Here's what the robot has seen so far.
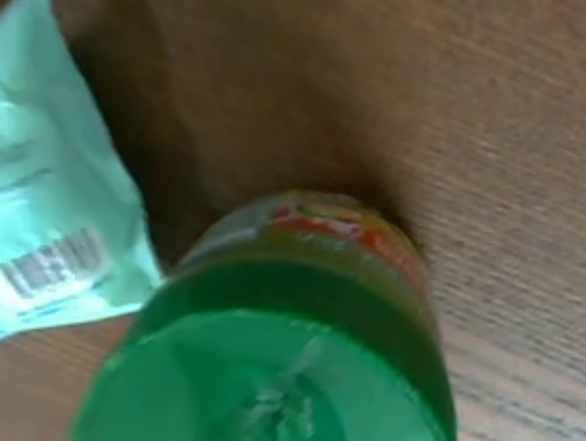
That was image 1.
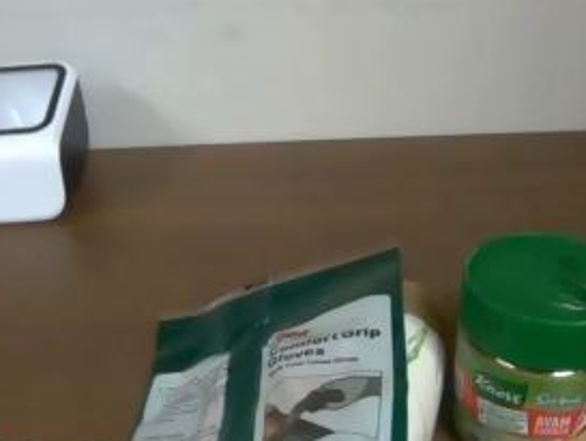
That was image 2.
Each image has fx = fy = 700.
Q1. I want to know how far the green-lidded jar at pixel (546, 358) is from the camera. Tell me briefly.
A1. 26.3 cm.

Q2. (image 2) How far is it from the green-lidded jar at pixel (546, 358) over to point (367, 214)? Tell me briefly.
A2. 25.3 cm

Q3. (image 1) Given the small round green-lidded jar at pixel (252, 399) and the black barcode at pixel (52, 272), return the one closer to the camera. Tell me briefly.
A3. The small round green-lidded jar.

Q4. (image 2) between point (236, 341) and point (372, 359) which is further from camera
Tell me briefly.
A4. Point (236, 341).

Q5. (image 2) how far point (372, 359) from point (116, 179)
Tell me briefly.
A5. It's about 36.0 cm.

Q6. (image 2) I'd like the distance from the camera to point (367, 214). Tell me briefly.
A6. Depth: 50.6 cm.

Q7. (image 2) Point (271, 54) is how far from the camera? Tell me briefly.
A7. The depth is 59.6 cm.

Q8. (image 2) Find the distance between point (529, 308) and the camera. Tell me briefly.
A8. Estimated at 26.6 cm.

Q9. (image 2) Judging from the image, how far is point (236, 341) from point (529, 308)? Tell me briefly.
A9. Around 14.3 cm, point to point.

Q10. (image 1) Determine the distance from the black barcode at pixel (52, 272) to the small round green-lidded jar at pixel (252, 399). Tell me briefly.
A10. Straight line: 8.4 cm.

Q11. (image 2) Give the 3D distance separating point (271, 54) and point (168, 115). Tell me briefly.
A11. About 11.0 cm apart.

